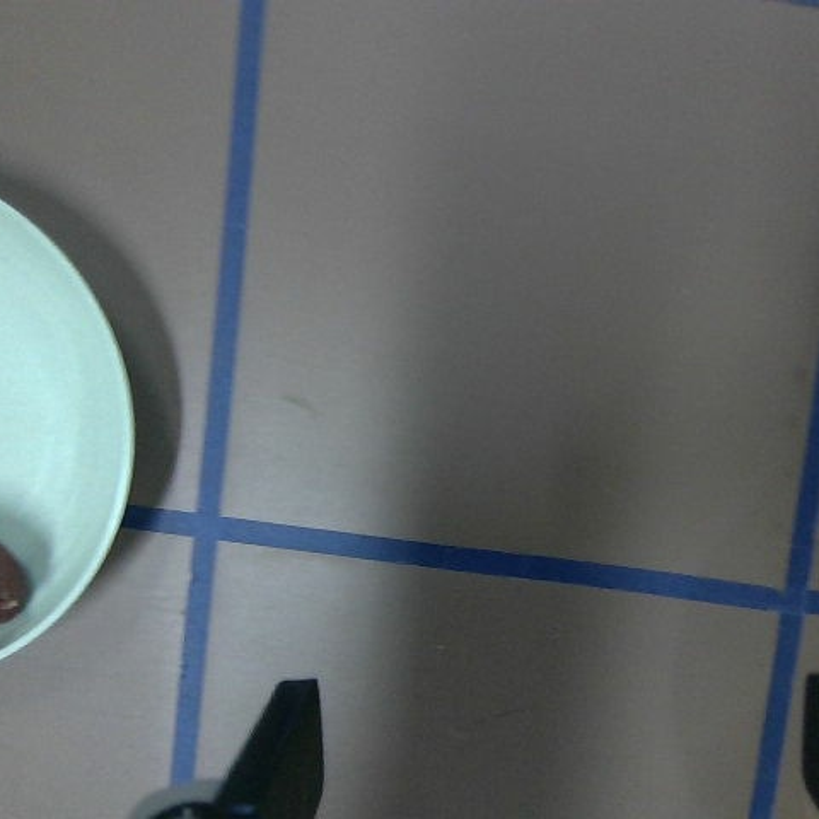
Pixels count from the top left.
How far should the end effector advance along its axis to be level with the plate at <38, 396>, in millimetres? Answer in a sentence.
The forward offset of the plate at <38, 396> from the gripper's fingertips along the gripper's axis is 163 millimetres.
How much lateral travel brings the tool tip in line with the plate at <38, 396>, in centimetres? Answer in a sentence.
To be in line with the plate at <38, 396>, the fingertips should slide 19.7 centimetres left.
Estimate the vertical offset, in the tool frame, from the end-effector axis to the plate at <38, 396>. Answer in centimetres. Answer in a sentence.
The up/down move of the end effector in its own frame that lines it up with the plate at <38, 396> is 4.7 centimetres up.
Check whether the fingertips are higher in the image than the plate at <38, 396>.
No.
